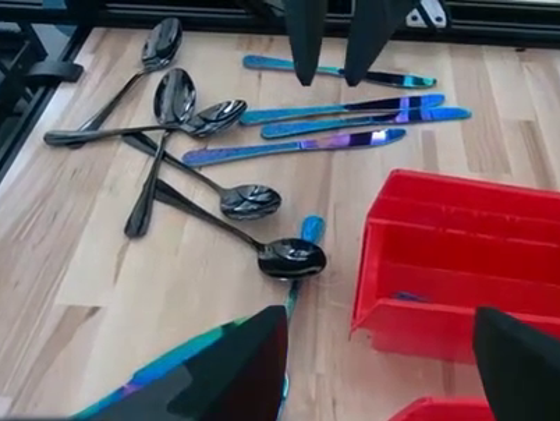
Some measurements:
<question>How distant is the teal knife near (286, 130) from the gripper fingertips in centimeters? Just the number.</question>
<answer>39.5</answer>
